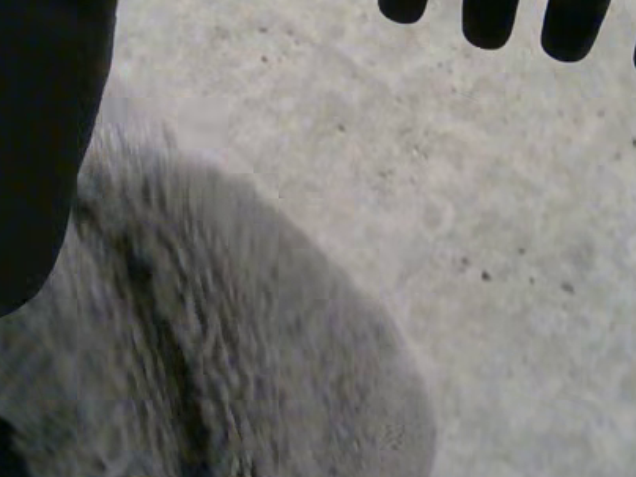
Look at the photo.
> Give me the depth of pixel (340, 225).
~58.4 centimeters
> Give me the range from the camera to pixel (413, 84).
~57.5 centimeters
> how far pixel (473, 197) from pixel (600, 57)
~17.0 centimeters
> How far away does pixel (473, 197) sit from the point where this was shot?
~56.3 centimeters
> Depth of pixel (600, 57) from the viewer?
~54.5 centimeters
